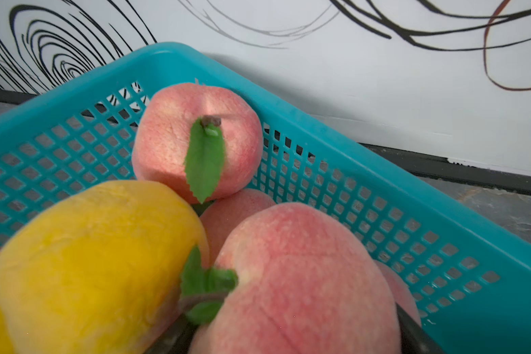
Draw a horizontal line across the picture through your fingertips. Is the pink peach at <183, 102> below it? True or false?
False.

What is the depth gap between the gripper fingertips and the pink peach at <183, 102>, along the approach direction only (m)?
0.072 m.

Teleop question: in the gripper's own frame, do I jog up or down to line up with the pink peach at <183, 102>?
Up.

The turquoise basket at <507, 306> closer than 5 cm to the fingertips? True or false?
False.

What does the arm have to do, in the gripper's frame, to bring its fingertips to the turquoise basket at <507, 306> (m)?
Right: 0.115 m; down: 0.033 m; forward: 0.014 m.

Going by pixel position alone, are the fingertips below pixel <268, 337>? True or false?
False.

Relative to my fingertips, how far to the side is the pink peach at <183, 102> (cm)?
Left: 6.7 cm.

